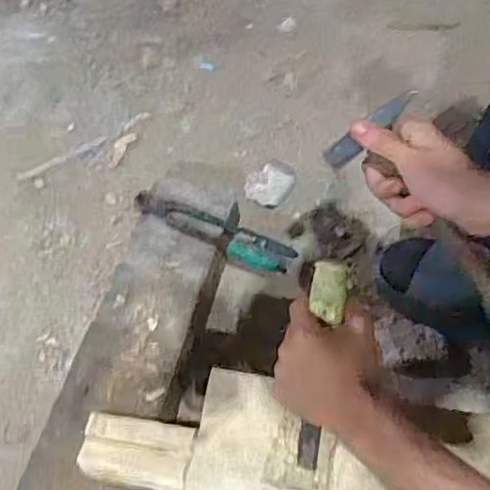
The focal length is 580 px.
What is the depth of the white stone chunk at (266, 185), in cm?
86.2
